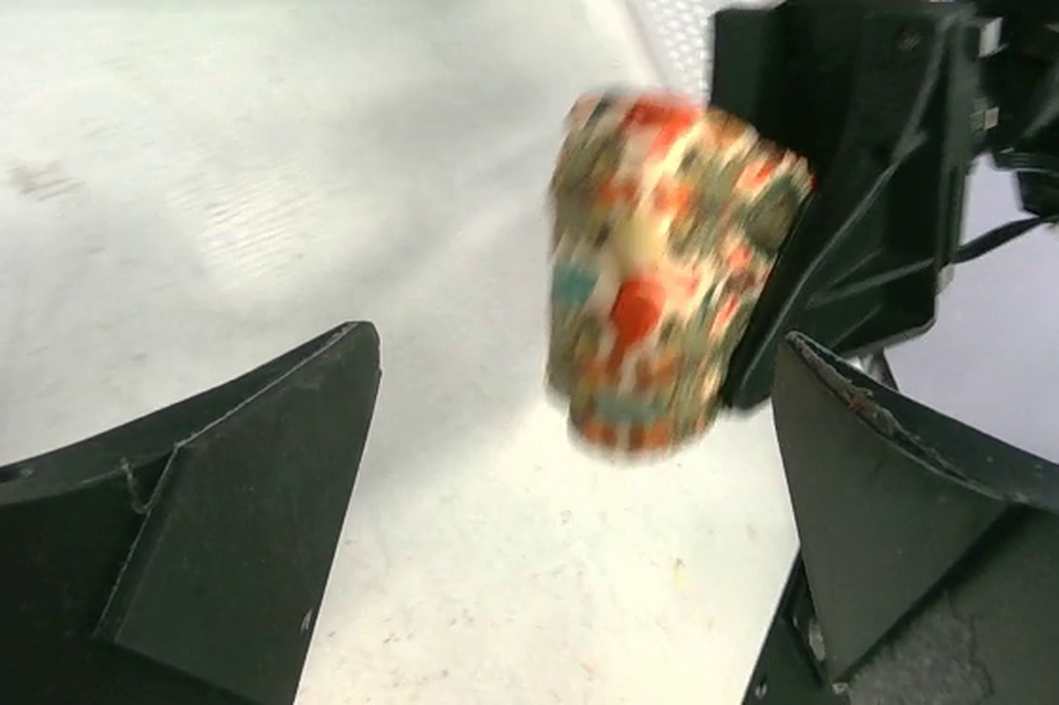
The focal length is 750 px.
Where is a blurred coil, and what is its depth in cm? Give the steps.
Location: (660, 271)
Opposite edges: (574, 427), (708, 109)
Apparent size = √((708 - 574)² + (427 - 109)²) = 345 px
True size ≈ 7.6 cm
Distance from the camera = focal length · true size / apparent size = 750 · 7.6 / 345 = 16.5 cm
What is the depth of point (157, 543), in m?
0.077
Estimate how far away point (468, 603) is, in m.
0.334
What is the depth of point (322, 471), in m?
0.121
